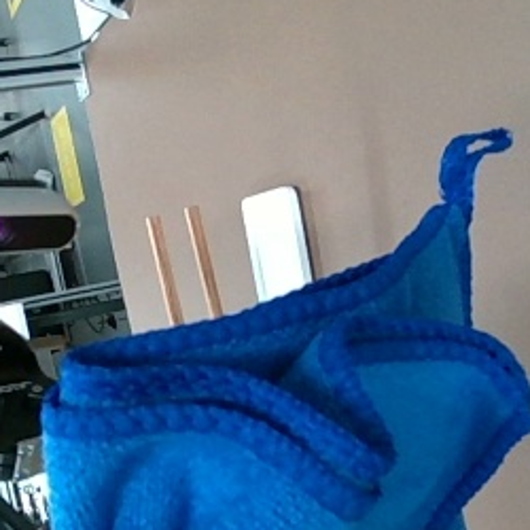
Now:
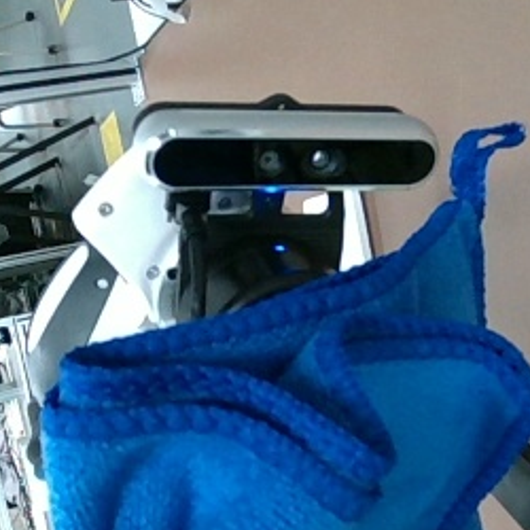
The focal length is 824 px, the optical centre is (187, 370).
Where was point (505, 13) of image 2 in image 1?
[433, 18]
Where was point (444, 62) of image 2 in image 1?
[376, 64]
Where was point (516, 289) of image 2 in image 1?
hidden
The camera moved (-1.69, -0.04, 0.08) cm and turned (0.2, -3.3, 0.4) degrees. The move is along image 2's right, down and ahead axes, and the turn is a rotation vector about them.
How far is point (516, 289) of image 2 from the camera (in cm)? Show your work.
Match in image 1: hidden, so can't triangulate
Estimated depth ≈ 65.9 cm
